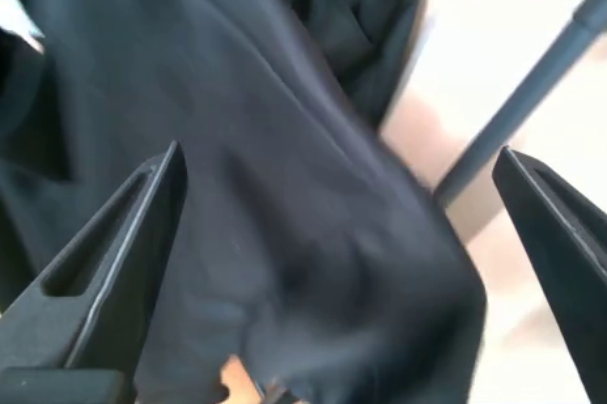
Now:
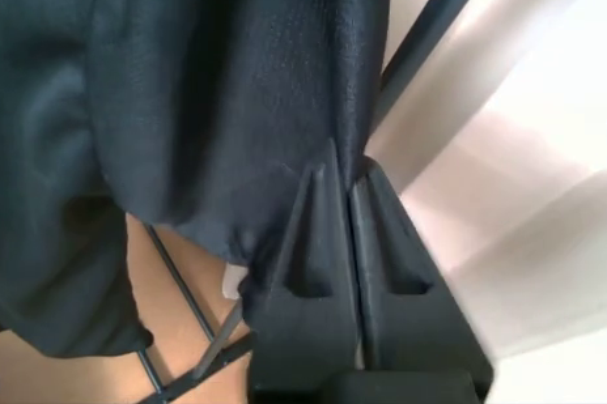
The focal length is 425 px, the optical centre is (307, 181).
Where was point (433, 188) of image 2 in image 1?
[483, 251]
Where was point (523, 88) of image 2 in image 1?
[567, 167]
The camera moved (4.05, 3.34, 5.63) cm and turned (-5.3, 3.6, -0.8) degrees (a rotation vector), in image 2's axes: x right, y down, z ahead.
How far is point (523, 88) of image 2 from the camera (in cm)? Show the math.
Same point in image 1: (567, 167)
Lens distortion: small
Without the rotation = (567, 167) rotated by (5.3, -3.6, 0.8) degrees = (534, 132)
Parallax in y = 132 - 88 = 44 px
Pixels from centre = 132 - 181 = -49 px
Depth = (focal length · move down - pixels from centre · move ahead) / parallax = (425 · 3.34 - (-49) · 5.63) / 44 = (1419.5 - (-275.87)) / 44 = 1695.37 / 44 = 38.5 cm
